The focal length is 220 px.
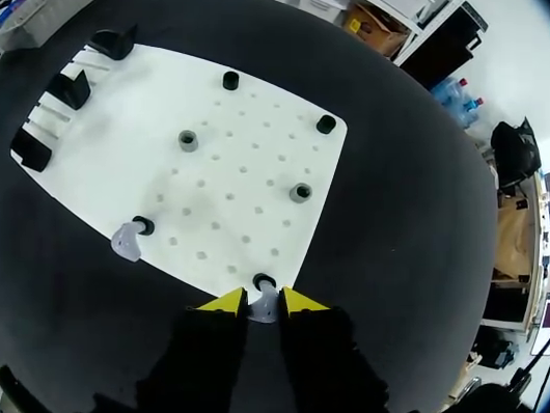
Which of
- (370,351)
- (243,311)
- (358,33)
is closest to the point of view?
(243,311)

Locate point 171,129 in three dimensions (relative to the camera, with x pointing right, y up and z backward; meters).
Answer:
(-0.071, 0.054, -0.134)

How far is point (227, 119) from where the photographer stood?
0.145 meters

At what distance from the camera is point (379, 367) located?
0.472 feet

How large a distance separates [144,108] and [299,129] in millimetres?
119

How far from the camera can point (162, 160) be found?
0.128 m

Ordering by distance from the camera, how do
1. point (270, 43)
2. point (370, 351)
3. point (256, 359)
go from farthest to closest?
point (270, 43) > point (370, 351) > point (256, 359)

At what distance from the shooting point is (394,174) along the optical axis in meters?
0.180

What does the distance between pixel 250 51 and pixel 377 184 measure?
0.554ft

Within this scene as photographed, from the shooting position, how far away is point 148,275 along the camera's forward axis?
11.7 cm

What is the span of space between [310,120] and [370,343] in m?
0.191

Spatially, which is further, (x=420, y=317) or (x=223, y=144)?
(x=420, y=317)

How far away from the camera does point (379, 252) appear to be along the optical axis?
0.161 metres

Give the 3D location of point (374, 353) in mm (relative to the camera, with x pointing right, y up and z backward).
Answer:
(87, -127, -145)

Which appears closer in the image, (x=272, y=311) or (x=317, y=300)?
(x=272, y=311)

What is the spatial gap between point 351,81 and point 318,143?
0.101 meters

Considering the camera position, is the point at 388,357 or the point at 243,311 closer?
the point at 243,311

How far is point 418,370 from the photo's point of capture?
15.4cm

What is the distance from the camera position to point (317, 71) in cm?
18.3

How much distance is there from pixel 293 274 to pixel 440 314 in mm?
196

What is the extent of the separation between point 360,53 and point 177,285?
0.308 meters

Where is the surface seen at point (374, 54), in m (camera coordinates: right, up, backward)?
(0.133, 0.204, -0.220)

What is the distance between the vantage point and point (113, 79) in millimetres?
127
